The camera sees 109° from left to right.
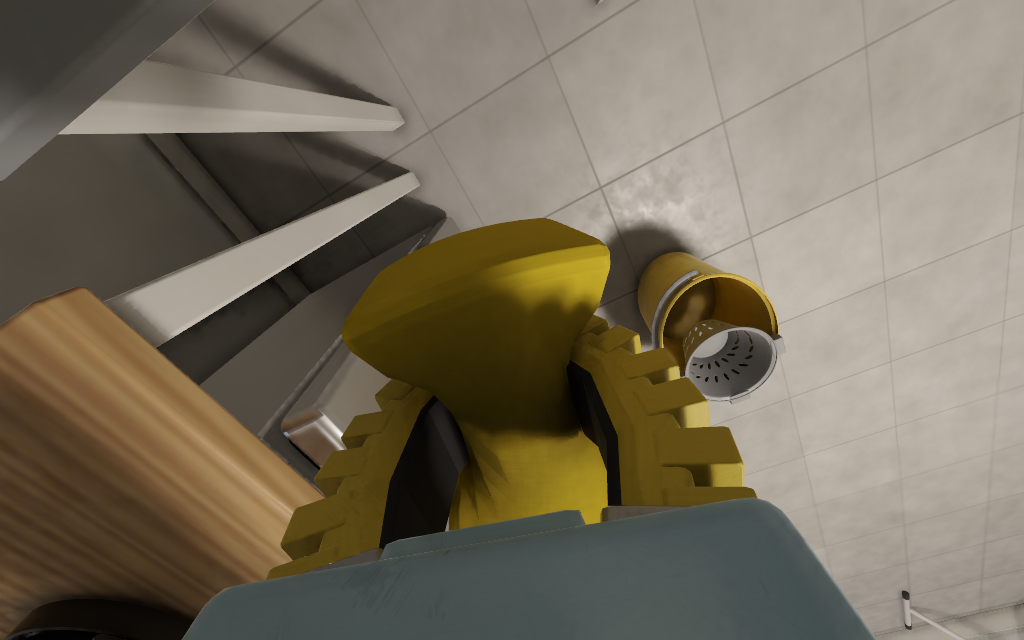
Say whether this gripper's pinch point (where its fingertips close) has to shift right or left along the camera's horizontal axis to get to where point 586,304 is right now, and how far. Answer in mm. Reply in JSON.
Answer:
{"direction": "right", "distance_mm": 18}

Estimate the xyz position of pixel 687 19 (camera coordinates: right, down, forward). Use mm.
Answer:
(396, -678, 837)

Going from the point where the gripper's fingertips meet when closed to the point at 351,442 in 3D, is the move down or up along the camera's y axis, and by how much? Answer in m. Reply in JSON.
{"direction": "down", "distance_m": 0.020}

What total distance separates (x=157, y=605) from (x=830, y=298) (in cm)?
157.3

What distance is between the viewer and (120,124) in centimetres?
27.1

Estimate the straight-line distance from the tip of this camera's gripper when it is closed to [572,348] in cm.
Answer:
4.1

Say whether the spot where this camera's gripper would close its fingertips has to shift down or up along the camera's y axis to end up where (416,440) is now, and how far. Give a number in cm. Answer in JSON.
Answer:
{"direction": "down", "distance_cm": 1.8}

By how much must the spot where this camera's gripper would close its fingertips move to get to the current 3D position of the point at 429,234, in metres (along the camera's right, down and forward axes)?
(-0.193, -0.211, 0.727)

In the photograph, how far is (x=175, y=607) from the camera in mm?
323

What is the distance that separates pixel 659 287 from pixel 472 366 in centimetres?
97.9

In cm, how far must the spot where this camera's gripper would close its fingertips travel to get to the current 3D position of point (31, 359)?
27.5

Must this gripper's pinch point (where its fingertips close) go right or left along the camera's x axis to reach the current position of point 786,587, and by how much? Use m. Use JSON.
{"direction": "right", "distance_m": 0.026}

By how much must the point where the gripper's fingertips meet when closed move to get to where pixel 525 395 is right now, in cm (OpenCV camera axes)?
(0.3, 0.7, -5.2)

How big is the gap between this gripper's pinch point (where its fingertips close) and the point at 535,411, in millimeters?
51

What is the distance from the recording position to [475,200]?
1016 mm

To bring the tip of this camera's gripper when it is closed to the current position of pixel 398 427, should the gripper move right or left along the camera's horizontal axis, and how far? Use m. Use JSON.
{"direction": "left", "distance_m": 0.029}

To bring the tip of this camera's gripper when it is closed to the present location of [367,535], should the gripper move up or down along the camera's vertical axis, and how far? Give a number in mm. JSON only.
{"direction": "down", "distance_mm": 28}

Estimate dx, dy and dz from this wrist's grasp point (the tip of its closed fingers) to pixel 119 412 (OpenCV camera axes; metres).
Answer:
(-0.237, 0.045, 0.083)

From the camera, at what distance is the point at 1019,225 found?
1051mm

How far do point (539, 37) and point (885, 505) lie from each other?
2.25m
